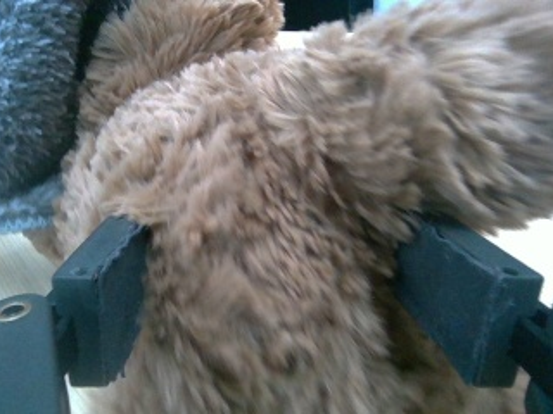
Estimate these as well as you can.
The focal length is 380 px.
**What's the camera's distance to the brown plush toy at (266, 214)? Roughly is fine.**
About 9 centimeters.

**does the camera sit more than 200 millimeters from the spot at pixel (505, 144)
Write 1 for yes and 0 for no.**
0

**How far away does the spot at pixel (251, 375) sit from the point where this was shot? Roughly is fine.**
About 8 centimeters.

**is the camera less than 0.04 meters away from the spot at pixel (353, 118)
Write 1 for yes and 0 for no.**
0

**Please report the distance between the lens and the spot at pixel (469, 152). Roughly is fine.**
About 8 centimeters.

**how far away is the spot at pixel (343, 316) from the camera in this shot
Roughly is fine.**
About 8 centimeters.

